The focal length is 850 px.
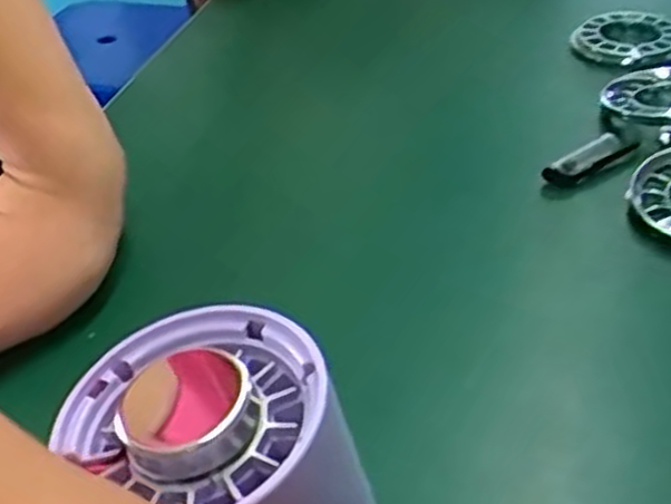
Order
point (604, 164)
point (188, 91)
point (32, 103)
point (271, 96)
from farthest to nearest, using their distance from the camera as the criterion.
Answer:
point (188, 91) → point (271, 96) → point (604, 164) → point (32, 103)

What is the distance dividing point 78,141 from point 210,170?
0.868 metres

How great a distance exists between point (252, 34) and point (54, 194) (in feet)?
2.097

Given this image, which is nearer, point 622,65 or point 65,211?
point 65,211

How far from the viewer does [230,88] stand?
3.376 feet

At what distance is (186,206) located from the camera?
4.046 feet

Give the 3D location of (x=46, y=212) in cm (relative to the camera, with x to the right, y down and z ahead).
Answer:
(-10.5, -1.4, 31.1)

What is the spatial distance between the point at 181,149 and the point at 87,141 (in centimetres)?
88.5

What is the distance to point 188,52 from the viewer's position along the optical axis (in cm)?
104.7

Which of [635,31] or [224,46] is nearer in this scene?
[635,31]

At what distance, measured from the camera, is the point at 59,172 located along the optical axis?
0.306 metres

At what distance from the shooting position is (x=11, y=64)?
0.299 m

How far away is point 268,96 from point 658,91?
24.18 inches

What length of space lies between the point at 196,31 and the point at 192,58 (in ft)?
0.175

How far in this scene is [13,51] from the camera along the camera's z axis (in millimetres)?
301

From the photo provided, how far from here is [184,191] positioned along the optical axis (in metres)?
1.224

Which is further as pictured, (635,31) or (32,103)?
(635,31)

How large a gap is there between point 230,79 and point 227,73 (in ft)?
0.034

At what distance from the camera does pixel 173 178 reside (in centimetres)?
121.1

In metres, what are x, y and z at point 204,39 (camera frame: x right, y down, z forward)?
(-0.155, -0.252, 1.005)

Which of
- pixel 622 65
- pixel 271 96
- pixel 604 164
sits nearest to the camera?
pixel 604 164

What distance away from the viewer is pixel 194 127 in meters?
1.131

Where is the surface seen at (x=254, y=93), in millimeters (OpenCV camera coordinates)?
(-95, -187, 1002)
